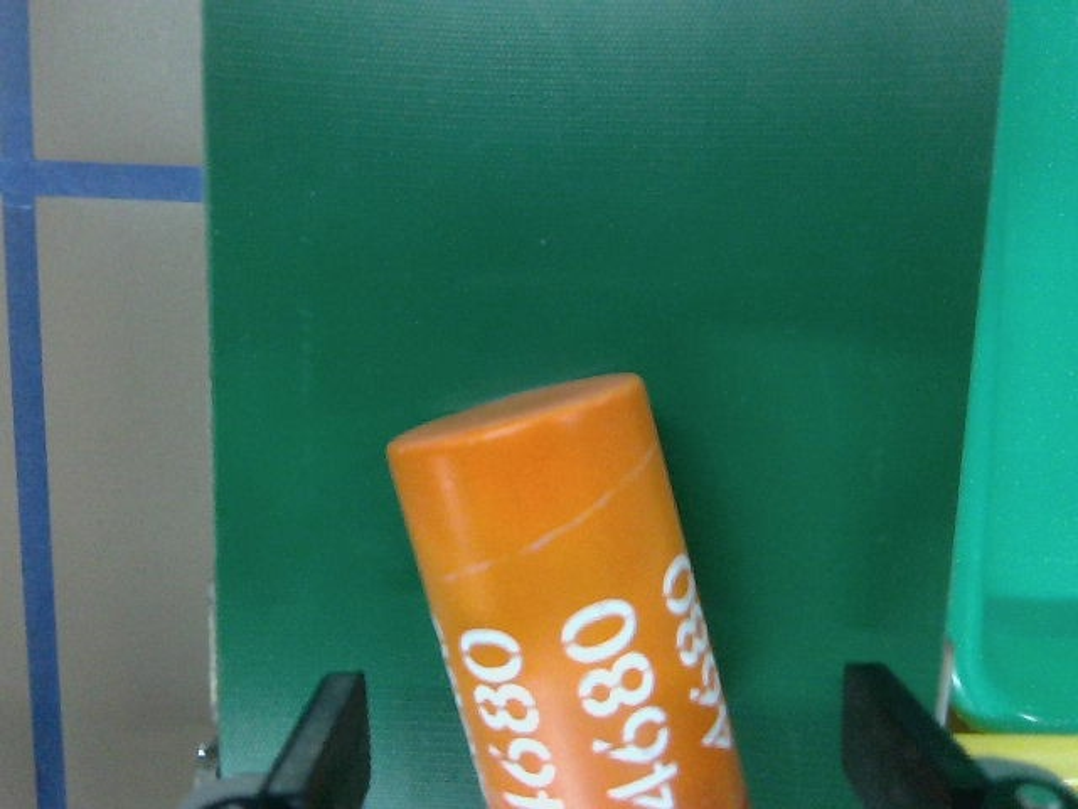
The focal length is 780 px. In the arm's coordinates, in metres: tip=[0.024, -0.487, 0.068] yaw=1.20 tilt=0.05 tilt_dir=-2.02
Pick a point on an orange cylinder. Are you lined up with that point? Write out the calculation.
Orange cylinder: pixel (536, 501)
Where the gripper would land: (601, 692)
Error right in the image ≈ -0.010 m
Error up in the image ≈ 0.048 m
Image right, in the arm's axes = (cos(yaw), sin(yaw)) = (cos(1.20), sin(1.20)) = (0.362, 0.932)
Image up, in the arm's axes = (-sin(yaw), cos(yaw)) = (-0.932, 0.362)
Move = error right × image right + error up × image up = -0.010 × (0.362, 0.932) + 0.048 × (-0.932, 0.362) = (-0.048, 0.008) m
Target = tip + move = (0.024, -0.487) + (-0.048, 0.008) = (-0.024, -0.479) m
Distance to move = √((-0.048)² + 0.008²) = 0.049 m
Lined up (within 0.02 m)? 0.049 ≥ 0.02, so no
